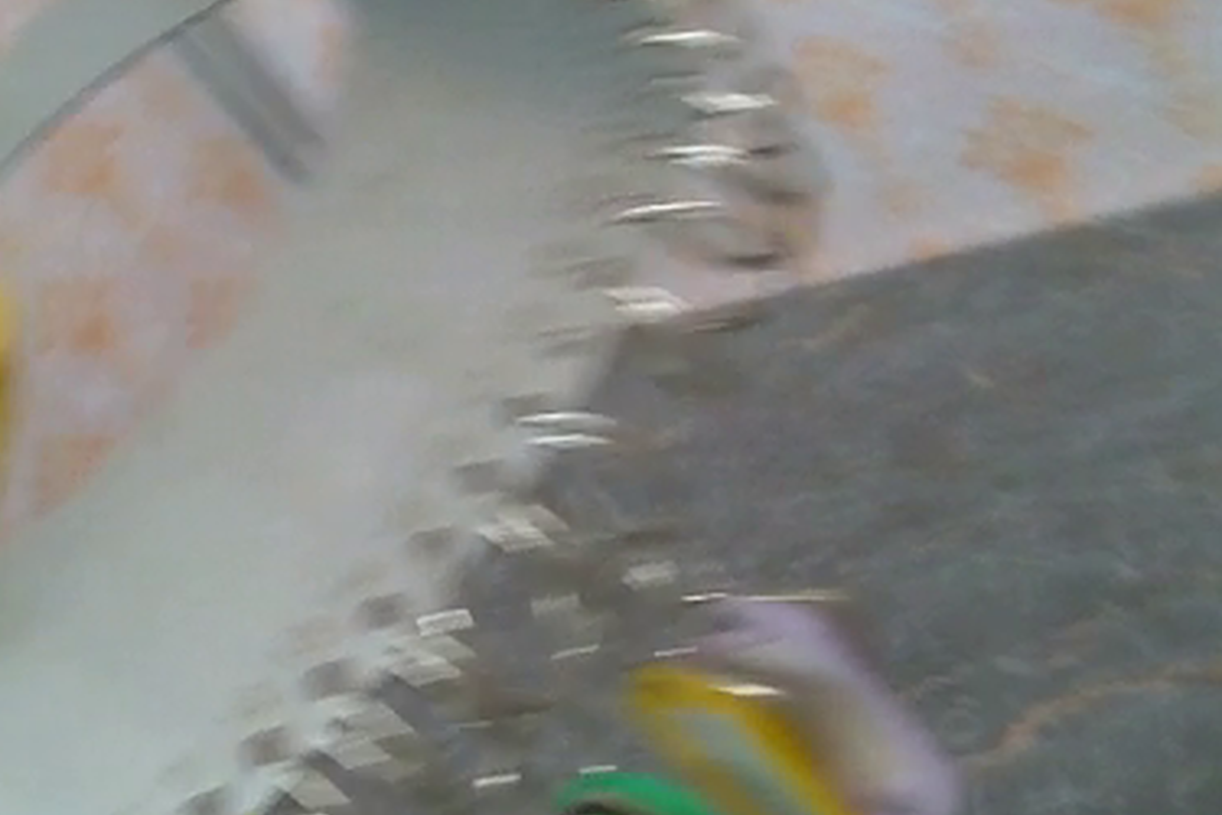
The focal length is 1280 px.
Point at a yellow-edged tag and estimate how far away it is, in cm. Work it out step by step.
Position in the image: (718, 731)
Edge pixels: (723, 809), (799, 733)
Span in pixels = √((799 - 723)² + (809 - 733)²) = 107 px
True span ≈ 1.4 cm
Distance = focal length · true span / span in pixels = 1280 · 1.4 / 107 = 16.7 cm
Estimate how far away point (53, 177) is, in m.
0.748
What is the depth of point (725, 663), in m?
0.158
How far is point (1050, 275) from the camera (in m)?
0.562
